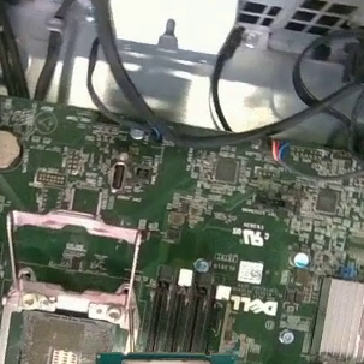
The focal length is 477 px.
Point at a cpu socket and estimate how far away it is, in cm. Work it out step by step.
Pixel: (61, 363)
Edge pixels: (0, 325), (135, 339)
Size in pixels = √((135 - 0)² + (339 - 325)²) = 136 px
Actual size ≈ 7.6 cm
Depth = focal length · actual size / size in pixels = 477 · 7.6 / 136 = 26.7 cm
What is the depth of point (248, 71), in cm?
27.7
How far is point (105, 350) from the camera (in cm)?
26.5
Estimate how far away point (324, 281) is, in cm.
26.4
